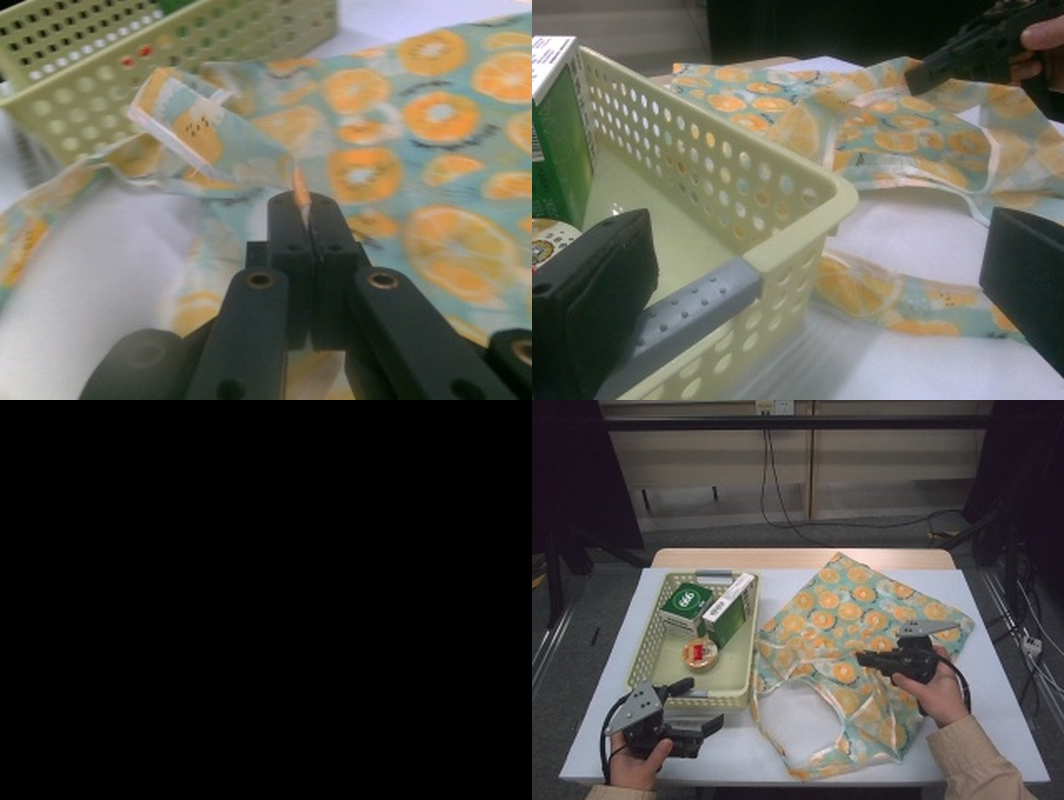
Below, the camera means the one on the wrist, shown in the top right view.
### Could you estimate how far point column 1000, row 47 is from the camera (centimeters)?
28.9

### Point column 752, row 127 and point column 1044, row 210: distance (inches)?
10.8

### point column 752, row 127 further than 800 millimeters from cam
No.

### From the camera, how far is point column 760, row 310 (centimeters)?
14.6

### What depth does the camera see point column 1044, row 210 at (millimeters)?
294

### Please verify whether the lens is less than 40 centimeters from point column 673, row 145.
Yes.

